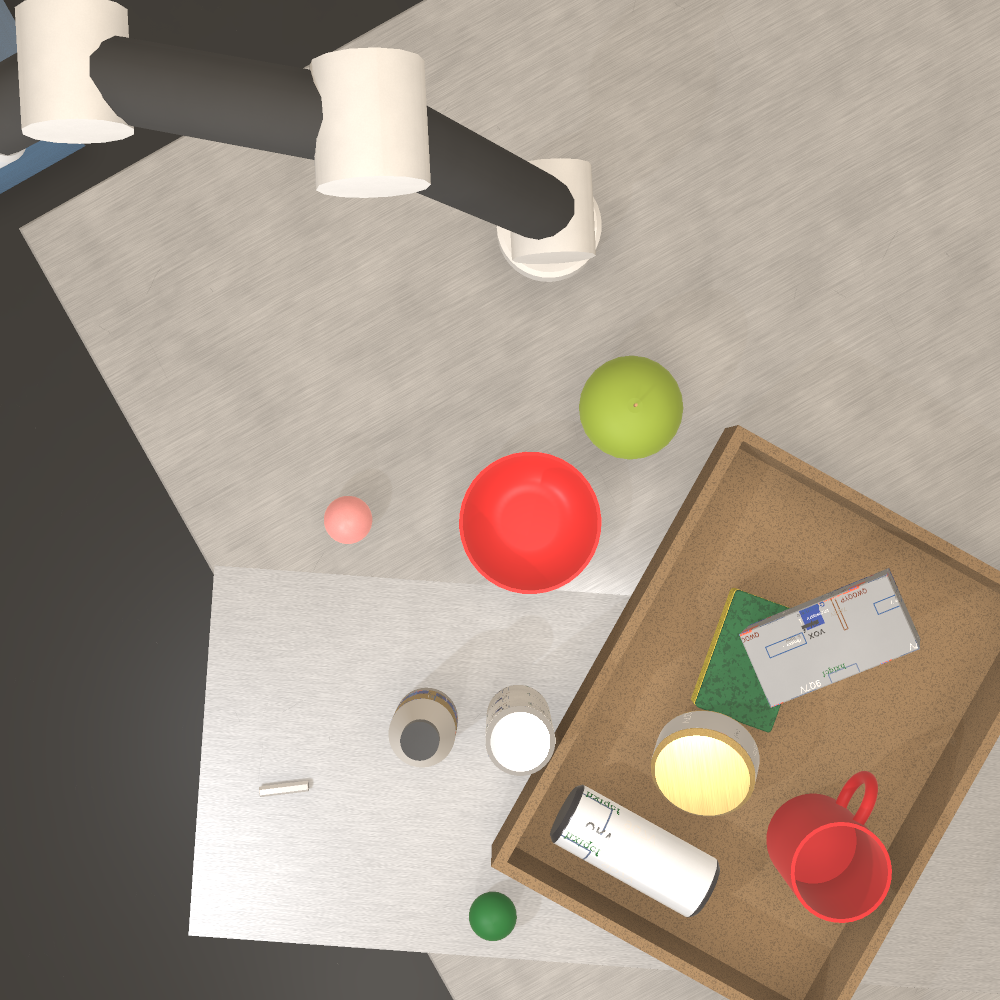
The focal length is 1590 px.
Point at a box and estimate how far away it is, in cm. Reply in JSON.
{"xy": [830, 638], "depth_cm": 120.5}
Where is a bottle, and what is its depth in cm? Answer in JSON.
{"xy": [423, 727], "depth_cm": 121.8}
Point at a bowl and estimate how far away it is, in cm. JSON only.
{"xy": [530, 522], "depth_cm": 132.7}
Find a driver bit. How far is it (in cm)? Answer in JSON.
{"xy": [284, 788], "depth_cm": 132.5}
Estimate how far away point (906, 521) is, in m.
1.255
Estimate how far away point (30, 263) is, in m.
2.052
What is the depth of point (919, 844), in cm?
126.9
